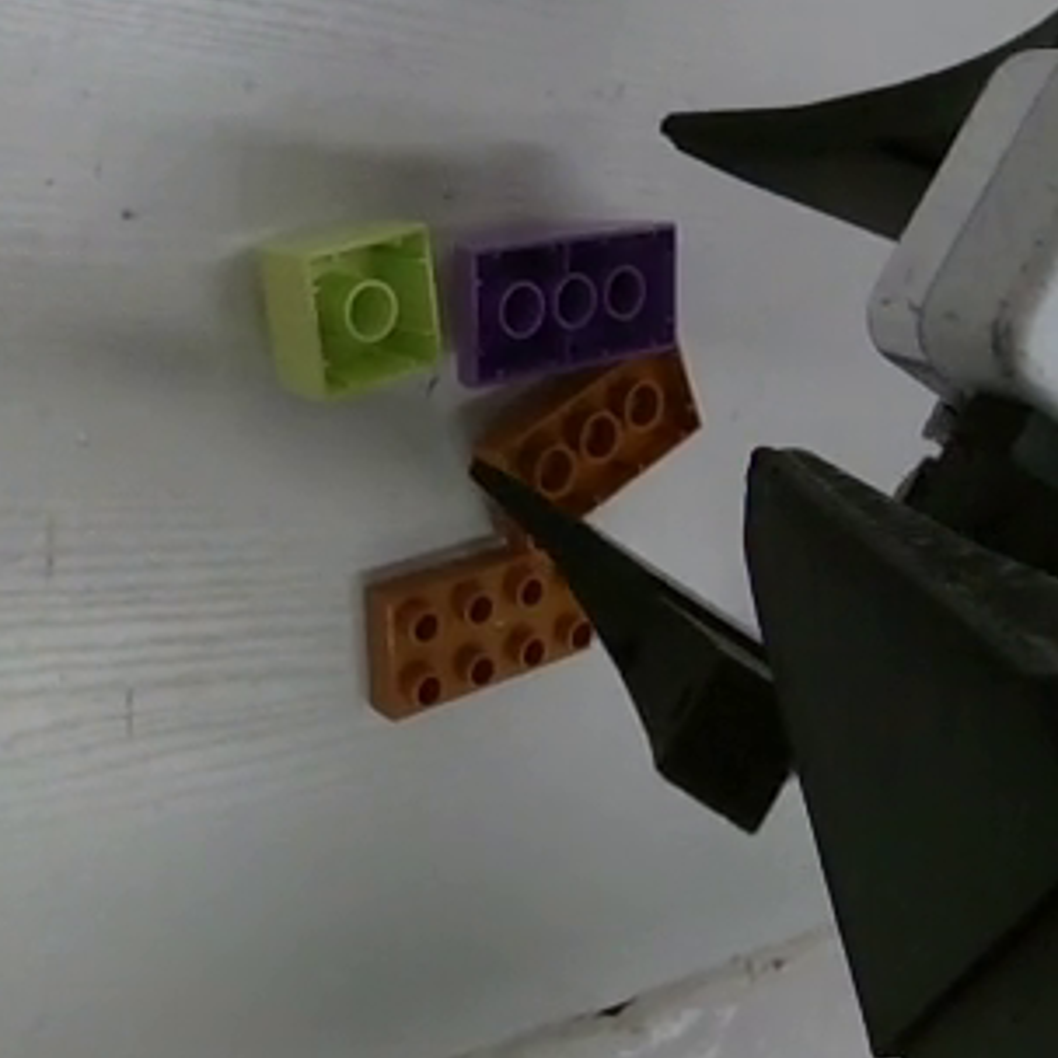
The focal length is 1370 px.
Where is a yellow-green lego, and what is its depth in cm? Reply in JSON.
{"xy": [354, 326], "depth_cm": 28.6}
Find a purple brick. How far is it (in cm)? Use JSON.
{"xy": [549, 302], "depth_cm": 31.5}
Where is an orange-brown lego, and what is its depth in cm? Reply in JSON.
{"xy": [469, 623], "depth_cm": 32.6}
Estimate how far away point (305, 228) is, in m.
0.299
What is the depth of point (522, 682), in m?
0.355
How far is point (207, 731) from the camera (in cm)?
30.3
